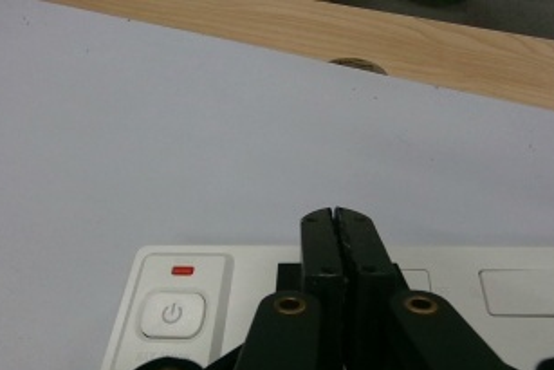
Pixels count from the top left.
The span of the power button at (x=172, y=314) along its longest direction is 1.8 cm.
To grasp the power button at (x=172, y=314), the gripper must open about 1.3 cm.
distance from the power button at (x=172, y=314) to the power strip at (x=549, y=298) is roughly 10.5 cm
The power button at (x=172, y=314) sits 11.0 cm from the camera.
